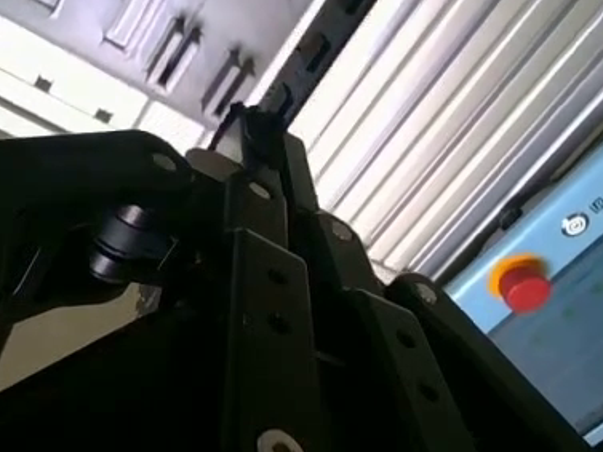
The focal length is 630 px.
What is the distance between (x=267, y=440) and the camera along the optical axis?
0.215 feet

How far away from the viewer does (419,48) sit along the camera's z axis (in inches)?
14.76

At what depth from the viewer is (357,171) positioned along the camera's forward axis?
416mm

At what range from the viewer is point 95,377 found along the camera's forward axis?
0.236ft

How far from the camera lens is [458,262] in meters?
0.467

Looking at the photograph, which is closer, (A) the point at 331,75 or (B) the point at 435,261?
(A) the point at 331,75

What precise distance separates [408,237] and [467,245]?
0.044m

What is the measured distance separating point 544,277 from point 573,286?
0.053 metres

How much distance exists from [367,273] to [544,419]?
0.117ft

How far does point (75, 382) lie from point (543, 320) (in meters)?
0.436

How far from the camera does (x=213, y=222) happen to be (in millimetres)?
110

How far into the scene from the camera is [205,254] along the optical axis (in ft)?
0.343

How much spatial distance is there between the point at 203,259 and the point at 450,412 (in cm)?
4.4

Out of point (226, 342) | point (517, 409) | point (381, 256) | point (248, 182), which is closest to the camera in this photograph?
point (226, 342)

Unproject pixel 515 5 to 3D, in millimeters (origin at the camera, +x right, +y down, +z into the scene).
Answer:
(123, -128, 369)

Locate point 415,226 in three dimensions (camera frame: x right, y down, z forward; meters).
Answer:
(0.077, -0.001, 0.445)

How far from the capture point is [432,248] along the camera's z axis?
45.7 centimetres

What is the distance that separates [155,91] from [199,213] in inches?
10.45

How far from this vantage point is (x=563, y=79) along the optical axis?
1.307 ft

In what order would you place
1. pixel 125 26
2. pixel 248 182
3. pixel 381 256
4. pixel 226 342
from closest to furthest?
pixel 226 342 → pixel 248 182 → pixel 125 26 → pixel 381 256

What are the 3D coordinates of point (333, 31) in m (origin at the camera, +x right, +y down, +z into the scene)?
(0.008, -0.049, 0.157)

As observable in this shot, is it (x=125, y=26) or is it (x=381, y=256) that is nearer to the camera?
(x=125, y=26)

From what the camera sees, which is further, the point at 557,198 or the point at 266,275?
the point at 557,198
